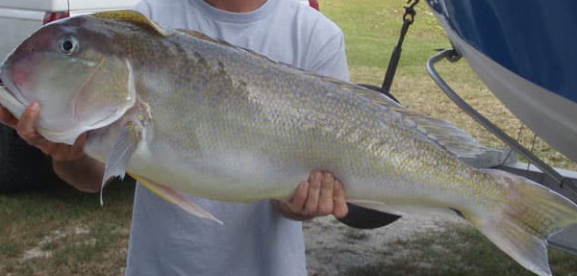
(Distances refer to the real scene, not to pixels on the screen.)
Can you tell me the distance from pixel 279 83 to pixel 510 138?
178cm

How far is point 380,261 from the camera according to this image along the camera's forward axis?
5188mm

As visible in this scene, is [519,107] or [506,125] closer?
[519,107]

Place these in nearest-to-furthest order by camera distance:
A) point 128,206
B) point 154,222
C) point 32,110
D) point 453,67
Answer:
point 32,110, point 154,222, point 128,206, point 453,67

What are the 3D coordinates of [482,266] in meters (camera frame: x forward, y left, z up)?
(5.07, -1.34, -0.89)

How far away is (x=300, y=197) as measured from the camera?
1923mm

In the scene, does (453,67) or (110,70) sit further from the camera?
(453,67)

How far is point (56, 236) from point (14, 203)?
87 cm

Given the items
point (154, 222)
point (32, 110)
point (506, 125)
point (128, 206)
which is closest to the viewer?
point (32, 110)

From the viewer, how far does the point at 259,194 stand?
1884 millimetres

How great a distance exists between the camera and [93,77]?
5.95ft

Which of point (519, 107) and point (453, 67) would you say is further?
point (453, 67)

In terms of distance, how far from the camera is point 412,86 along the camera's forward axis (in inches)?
500

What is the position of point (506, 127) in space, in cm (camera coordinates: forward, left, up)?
(935, -278, 13)

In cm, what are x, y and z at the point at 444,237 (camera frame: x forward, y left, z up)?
(571, -122, -77)

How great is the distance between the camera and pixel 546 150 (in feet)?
26.5

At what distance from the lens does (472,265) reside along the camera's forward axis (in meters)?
5.11

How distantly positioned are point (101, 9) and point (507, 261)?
11.4ft

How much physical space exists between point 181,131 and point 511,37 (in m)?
1.76

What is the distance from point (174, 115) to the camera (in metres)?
1.79

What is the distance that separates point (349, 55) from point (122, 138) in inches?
582

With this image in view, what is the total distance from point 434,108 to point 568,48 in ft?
25.8

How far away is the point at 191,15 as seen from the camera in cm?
228
